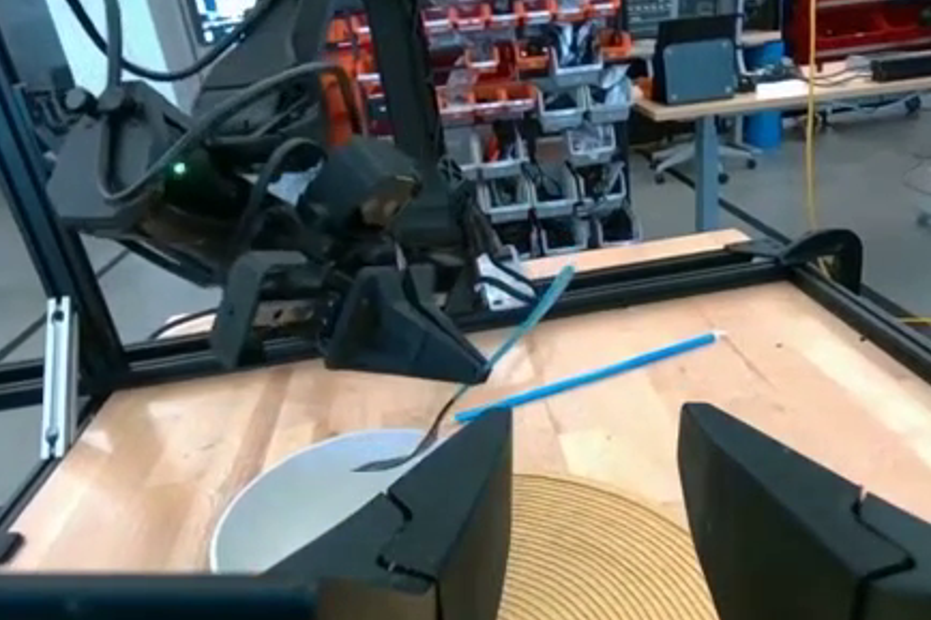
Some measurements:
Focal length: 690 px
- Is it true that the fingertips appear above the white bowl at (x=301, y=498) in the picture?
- yes
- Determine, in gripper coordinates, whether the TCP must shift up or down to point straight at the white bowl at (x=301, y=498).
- down
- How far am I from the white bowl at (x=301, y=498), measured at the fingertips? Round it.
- 37 cm
